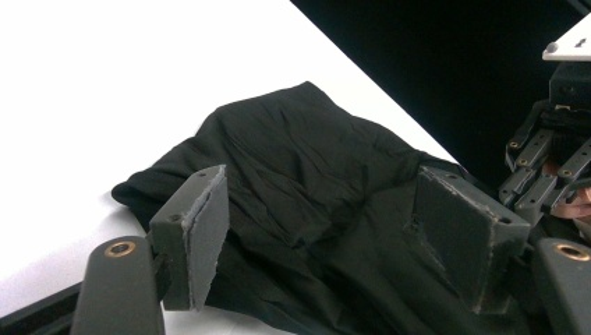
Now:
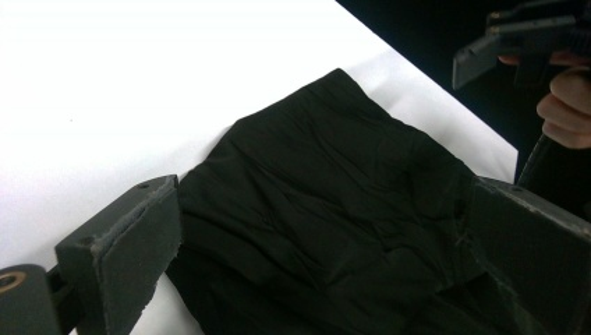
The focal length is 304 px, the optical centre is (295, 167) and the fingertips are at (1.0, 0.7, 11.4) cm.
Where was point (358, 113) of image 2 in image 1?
[326, 115]
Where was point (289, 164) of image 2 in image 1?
[264, 148]
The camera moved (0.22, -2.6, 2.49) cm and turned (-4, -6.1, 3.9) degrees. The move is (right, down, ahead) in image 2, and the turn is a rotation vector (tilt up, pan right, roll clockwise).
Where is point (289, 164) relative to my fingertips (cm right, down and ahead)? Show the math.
Match in image 1: (264, 148)
Lens distortion: small
With the camera's turn undone = (264, 148) rotated by (4, 6.1, -3.9) degrees = (294, 128)
Shift in y = 128 - 164 = -36 px
Pixels from centre = 128 - 167 = -39 px
Depth = (focal length · move down - pixels from centre · move ahead) / shift = (304 · (-2.6) - (-39) · 2.49) / (-36) = (-790.4 - (-97.11)) / (-36) = -693.29 / (-36) = 19.3 cm
Right of the camera = (x - centre x) · depth / focal length = (289 - 295) · 19.3 / 304 = -0.4 cm
Down from the camera = (y - centre y) · depth / focal length = (164 - 167) · 19.3 / 304 = -0.2 cm
From the fingertips = (right, down, depth) - fingertips = (-0.4, -0.2, 19.3) - (1.0, 0.7, 11.4) = (-1.4, -0.9, 7.9) cm
Would closing now pinch that exact spot? no
